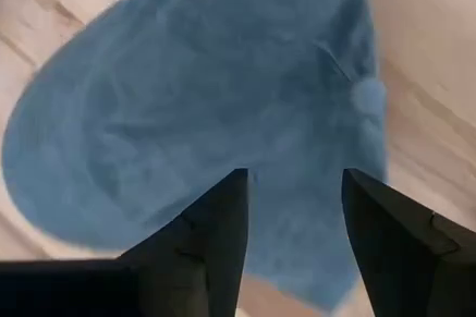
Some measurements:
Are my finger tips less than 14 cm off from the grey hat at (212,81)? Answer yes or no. yes
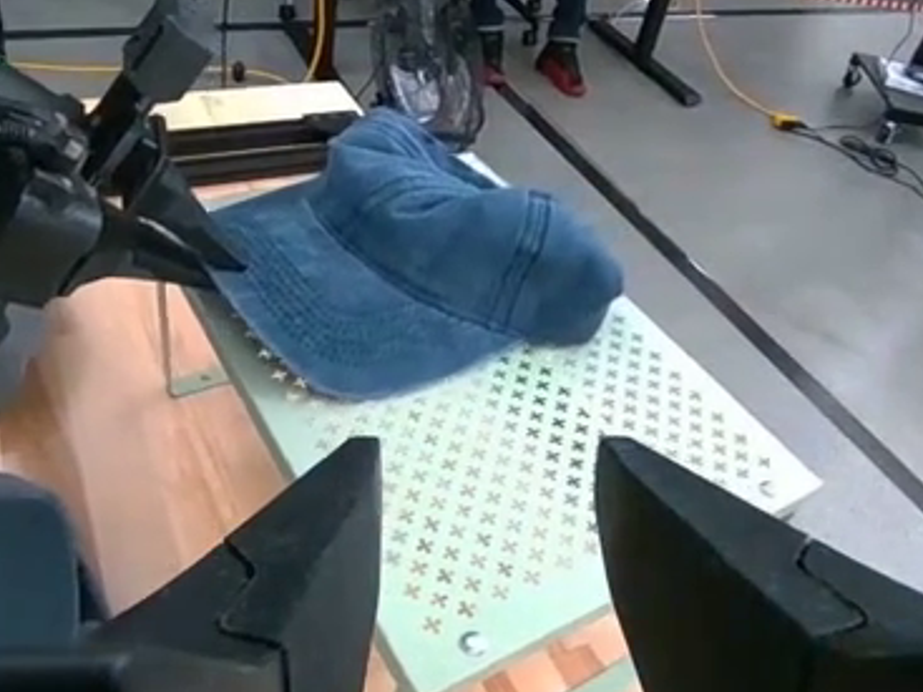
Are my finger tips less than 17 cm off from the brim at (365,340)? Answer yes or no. no
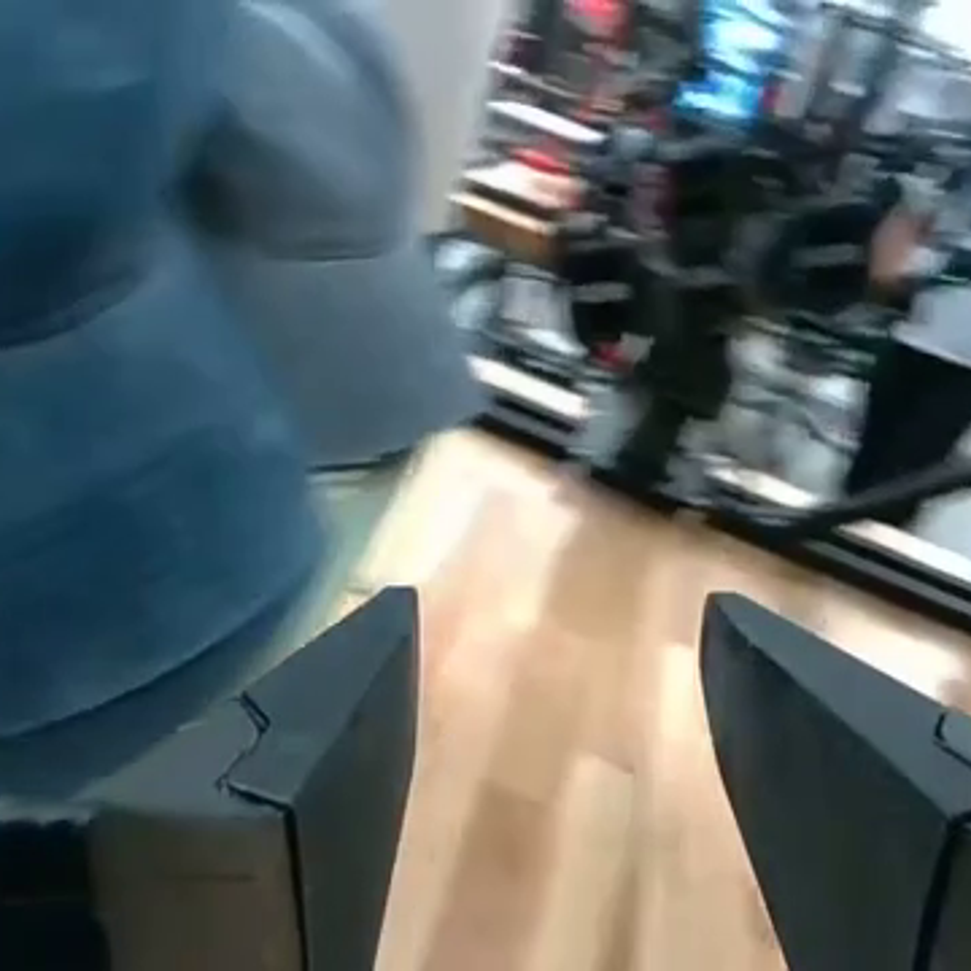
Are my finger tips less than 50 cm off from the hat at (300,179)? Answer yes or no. yes
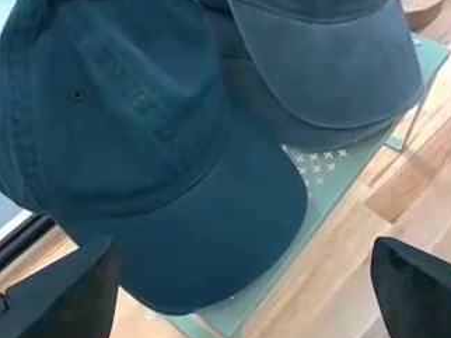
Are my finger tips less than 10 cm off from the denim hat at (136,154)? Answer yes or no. no
